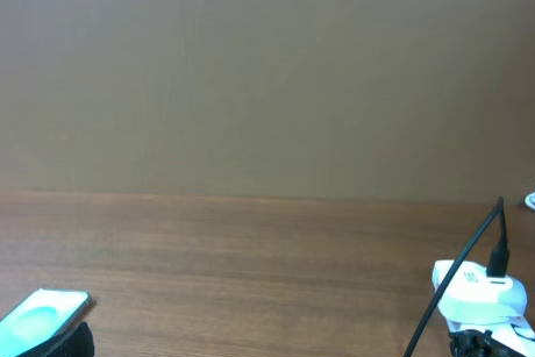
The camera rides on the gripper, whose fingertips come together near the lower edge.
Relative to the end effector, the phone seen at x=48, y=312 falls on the left.
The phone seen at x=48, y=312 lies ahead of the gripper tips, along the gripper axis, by 22.7 centimetres.
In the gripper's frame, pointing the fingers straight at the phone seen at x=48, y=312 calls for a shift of 23.1 centimetres to the left and 18.2 centimetres down.
